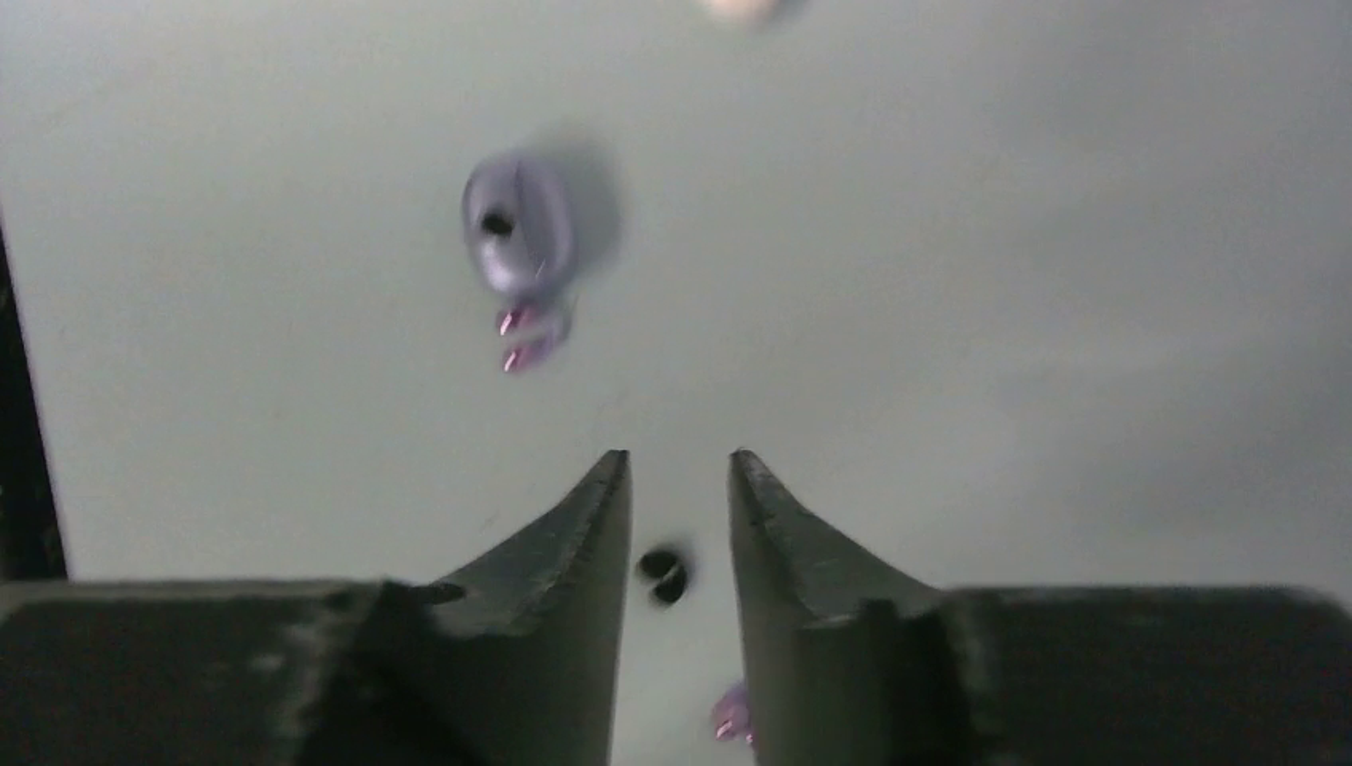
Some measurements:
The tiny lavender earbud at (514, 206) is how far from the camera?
29.5 centimetres
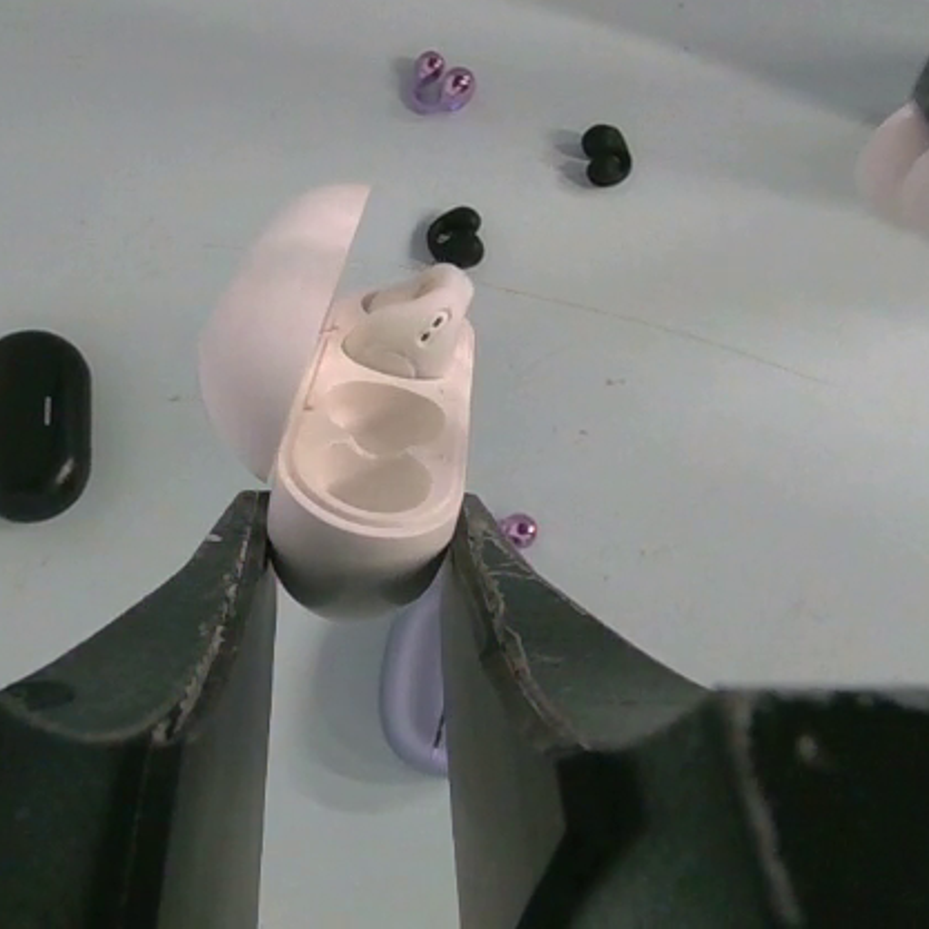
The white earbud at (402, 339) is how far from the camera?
13.2 centimetres
